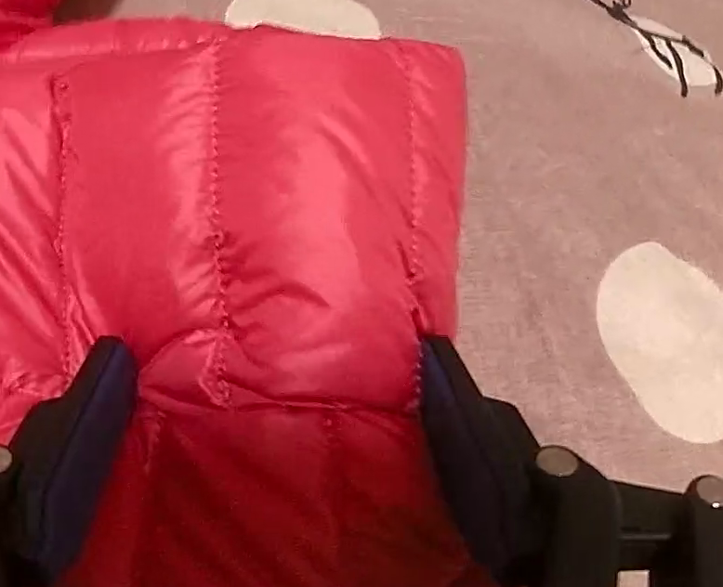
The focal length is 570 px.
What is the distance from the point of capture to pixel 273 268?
113 millimetres

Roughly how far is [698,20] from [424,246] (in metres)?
0.30

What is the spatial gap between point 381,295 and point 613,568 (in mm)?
71

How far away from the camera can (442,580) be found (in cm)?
10.2

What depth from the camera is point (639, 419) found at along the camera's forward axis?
0.464 ft

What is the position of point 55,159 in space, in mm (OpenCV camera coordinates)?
(-74, -31, 122)

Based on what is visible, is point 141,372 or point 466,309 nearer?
point 141,372

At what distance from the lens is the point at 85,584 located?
0.276 feet

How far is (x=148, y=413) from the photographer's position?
0.357ft

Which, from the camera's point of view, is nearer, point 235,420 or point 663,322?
point 235,420

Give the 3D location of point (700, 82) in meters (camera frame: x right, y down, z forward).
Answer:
(0.178, -0.098, 0.241)

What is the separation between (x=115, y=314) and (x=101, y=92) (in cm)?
6.1

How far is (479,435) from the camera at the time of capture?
0.298 ft

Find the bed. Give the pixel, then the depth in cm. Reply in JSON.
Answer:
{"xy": [603, 157], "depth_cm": 19.8}

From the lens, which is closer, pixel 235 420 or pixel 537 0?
pixel 235 420

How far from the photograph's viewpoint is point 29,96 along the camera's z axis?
0.13 m

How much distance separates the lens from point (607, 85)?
0.23 metres

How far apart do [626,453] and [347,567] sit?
0.08m
